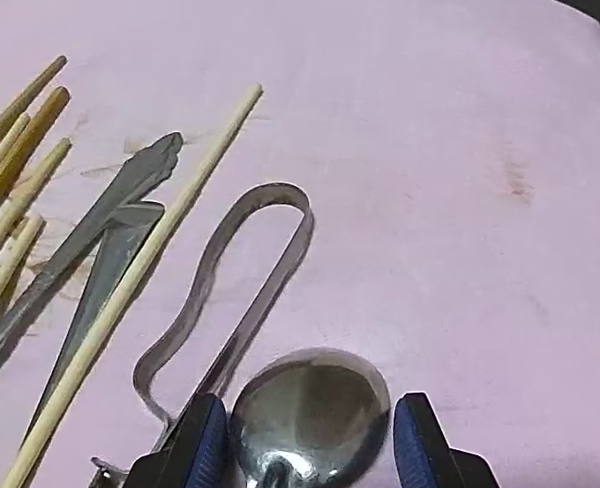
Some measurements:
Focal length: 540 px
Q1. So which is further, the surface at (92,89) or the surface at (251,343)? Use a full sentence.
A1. Depth comparison of the surface at (92,89) and the surface at (251,343): the farther is the surface at (92,89).

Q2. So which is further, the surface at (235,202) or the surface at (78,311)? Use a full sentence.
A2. Depth comparison of the surface at (235,202) and the surface at (78,311): the farther is the surface at (235,202).

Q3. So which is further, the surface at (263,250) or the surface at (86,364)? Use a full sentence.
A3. Depth comparison of the surface at (263,250) and the surface at (86,364): the farther is the surface at (263,250).

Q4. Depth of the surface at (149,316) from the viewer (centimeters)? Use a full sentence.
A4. In this image, the depth of the surface at (149,316) is roughly 15.0 cm.

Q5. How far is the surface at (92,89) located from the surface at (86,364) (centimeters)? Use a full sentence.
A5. A straight line from the surface at (92,89) to the surface at (86,364) would be 14.2 cm long.

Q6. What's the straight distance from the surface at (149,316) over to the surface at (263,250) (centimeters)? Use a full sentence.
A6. The estimated distance from the surface at (263,250) to the surface at (149,316) is 3.9 cm.

